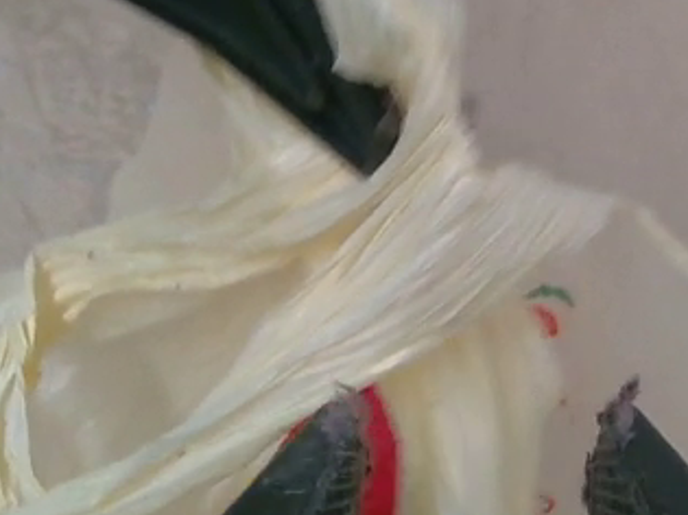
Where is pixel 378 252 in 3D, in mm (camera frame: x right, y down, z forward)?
(4, -1, 102)

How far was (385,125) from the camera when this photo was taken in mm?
106

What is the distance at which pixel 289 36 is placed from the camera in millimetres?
106

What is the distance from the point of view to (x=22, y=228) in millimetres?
388

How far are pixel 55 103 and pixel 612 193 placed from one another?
292 millimetres

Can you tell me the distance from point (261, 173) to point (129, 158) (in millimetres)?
305

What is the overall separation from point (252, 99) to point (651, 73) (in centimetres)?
47.0

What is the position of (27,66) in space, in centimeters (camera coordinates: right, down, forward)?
(-15.2, -9.3, 43.4)

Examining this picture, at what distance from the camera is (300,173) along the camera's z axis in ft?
0.400

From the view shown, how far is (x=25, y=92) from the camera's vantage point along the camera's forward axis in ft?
1.397

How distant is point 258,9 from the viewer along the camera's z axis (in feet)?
0.387

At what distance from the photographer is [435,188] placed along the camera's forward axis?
0.319 feet

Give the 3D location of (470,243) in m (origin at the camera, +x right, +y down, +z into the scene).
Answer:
(0.014, -0.002, 0.097)

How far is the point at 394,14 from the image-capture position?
0.096 meters

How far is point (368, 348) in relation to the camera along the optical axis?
10.1 cm
